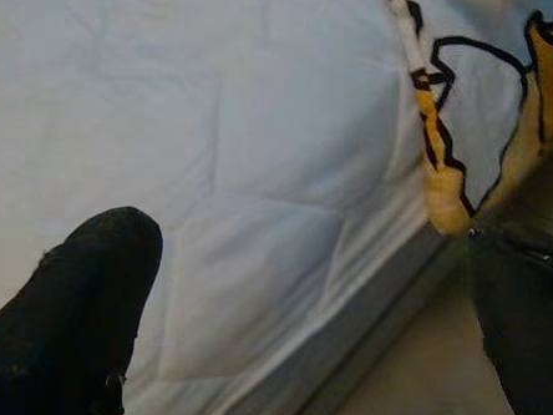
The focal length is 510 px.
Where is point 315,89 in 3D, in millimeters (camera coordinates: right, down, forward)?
(25, -77, 331)

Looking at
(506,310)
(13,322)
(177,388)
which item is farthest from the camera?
(177,388)

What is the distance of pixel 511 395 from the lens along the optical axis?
85 mm

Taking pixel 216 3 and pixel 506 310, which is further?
pixel 216 3

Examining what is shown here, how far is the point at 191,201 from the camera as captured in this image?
307 millimetres

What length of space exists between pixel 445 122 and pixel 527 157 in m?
0.120

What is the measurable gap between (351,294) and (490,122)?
0.159m

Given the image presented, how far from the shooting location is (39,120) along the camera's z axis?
34.0cm

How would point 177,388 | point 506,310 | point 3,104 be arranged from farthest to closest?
point 3,104, point 177,388, point 506,310

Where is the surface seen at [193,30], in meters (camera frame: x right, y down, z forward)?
(-0.058, -0.125, 0.355)

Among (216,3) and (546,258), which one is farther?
(216,3)

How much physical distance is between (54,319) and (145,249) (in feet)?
0.102

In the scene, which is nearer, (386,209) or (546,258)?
(546,258)

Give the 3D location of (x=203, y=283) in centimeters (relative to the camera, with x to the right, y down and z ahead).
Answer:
(-4.3, 4.5, 30.0)

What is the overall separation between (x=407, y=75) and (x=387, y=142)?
0.159 ft

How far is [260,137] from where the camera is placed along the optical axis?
0.319 meters

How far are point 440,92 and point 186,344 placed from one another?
231 mm

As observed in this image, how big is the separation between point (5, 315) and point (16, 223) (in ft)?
0.891

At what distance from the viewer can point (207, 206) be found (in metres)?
0.306

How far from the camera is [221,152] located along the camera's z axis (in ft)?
1.037

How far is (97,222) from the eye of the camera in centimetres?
9.0

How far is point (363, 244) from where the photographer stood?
0.358 metres

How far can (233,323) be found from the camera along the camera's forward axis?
0.310 m
